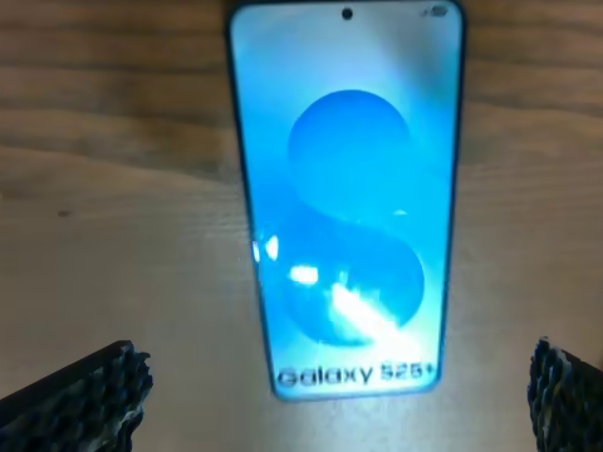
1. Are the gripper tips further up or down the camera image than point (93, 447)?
up
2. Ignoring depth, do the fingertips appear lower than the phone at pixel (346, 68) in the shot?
yes
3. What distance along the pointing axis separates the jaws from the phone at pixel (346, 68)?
6.8 centimeters
